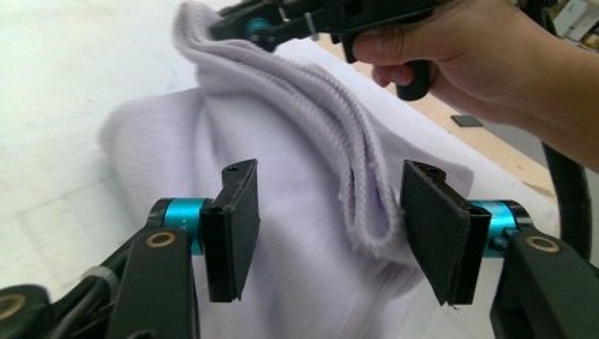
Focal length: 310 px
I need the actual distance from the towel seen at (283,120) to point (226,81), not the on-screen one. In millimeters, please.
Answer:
It's about 40 mm.
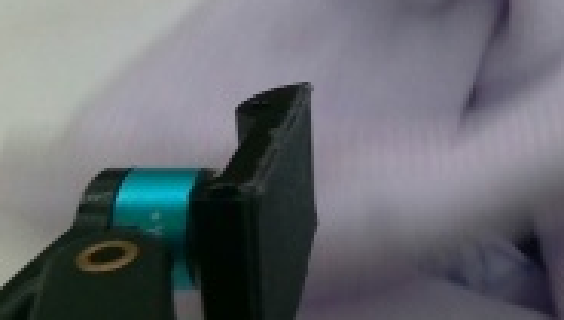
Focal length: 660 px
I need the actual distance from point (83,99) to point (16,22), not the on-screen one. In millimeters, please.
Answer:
It's about 44 mm.
